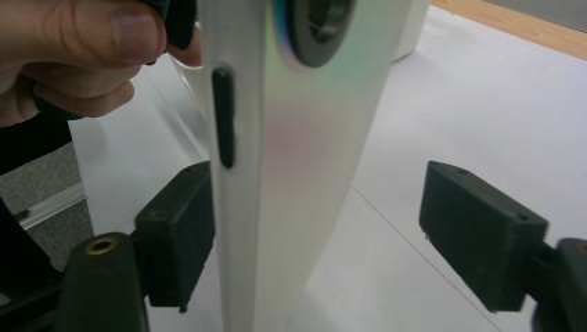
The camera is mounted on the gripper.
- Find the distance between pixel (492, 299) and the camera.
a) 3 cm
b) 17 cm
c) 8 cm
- c
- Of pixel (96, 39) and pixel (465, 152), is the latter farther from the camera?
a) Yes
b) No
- a
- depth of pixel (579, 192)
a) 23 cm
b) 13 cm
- a
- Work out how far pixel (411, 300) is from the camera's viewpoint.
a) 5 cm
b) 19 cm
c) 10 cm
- b
